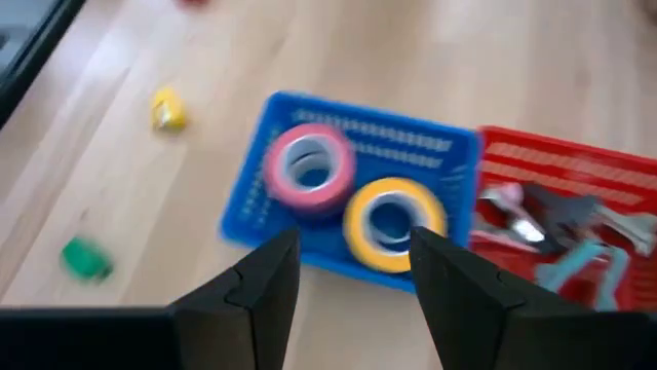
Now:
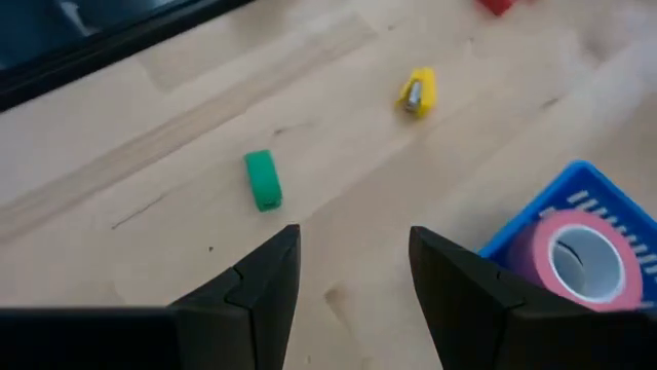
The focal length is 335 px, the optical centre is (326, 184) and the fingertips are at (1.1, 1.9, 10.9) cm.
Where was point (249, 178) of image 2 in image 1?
[72, 265]
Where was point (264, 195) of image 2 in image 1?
[94, 272]
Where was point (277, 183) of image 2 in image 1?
[100, 257]
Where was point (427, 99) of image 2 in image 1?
[174, 111]
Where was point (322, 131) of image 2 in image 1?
[116, 188]
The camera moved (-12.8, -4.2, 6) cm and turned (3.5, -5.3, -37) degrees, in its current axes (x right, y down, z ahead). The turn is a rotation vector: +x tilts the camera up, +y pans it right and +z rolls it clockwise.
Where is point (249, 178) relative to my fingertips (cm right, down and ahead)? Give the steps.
Same point in image 1: (72, 265)
Lens distortion: small
Corrected for the turn = (72, 265) rotated by (-3.5, 5.3, 37) degrees = (112, 129)
Shift in x = 112 - 249 = -137 px
Pixels from centre = 112 - 326 = -214 px
Depth = (focal length · move right - pixels from centre · move ahead) / shift = (335 · (-12.8) - (-214) · 6) / (-137) = (-4288 - (-1284)) / (-137) = -3004 / (-137) = 21.9 cm
Right of the camera = (x - centre x) · depth / focal length = (249 - 326) · 21.9 / 335 = -5.0 cm
Down from the camera = (y - centre y) · depth / focal length = (178 - 184) · 21.9 / 335 = -0.4 cm
From the fingertips = (right, down, depth) - fingertips = (-5.0, -0.4, 21.9) - (1.1, 1.9, 10.9) = (-6.1, -2.3, 11.0) cm
Between the fingers? no
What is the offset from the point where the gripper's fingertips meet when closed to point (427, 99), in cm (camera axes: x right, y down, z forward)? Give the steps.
Same point in image 1: (174, 111)
Lens distortion: small
Corrected for the turn = (174, 111) rotated by (-3.5, 5.3, 37) degrees = (274, 69)
Shift in x = 274 - 427 = -153 px
Pixels from centre = 274 - 326 = -52 px
Depth = (focal length · move right - pixels from centre · move ahead) / shift = (335 · (-12.8) - (-52) · 6) / (-153) = (-4288 - (-312)) / (-153) = -3976 / (-153) = 26.0 cm
Right of the camera = (x - centre x) · depth / focal length = (427 - 326) · 26.0 / 335 = 7.8 cm
Down from the camera = (y - centre y) · depth / focal length = (99 - 184) · 26.0 / 335 = -6.6 cm
From the fingertips = (right, down, depth) - fingertips = (7.8, -6.6, 26.0) - (1.1, 1.9, 10.9) = (6.7, -8.5, 15.1) cm
Between the fingers? no
